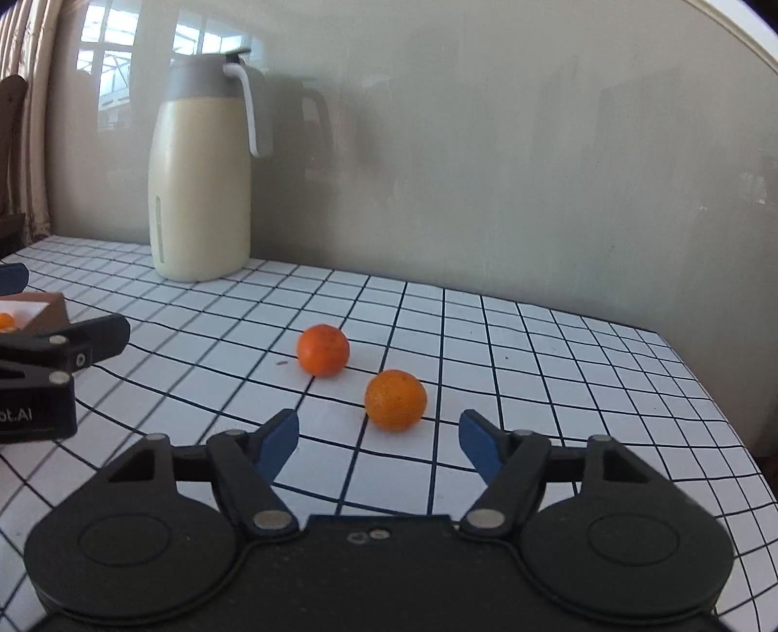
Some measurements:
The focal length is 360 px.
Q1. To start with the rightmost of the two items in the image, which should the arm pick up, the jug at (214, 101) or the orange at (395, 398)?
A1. the orange

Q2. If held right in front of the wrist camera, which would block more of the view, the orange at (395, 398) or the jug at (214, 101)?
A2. the jug

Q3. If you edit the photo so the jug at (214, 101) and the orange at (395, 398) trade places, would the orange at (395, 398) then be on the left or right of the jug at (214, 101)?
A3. left

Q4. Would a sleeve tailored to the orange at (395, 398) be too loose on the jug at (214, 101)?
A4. no

